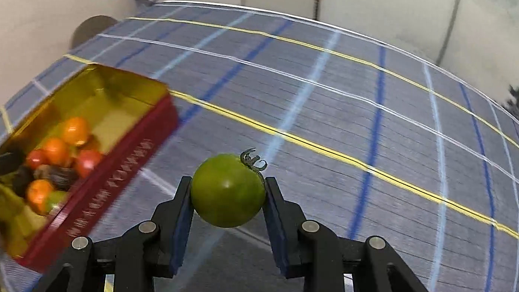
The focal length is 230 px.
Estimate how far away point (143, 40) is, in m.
0.442
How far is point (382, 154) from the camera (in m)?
0.204
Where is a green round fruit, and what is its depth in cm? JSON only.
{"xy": [227, 184], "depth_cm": 9.7}
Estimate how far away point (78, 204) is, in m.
0.152
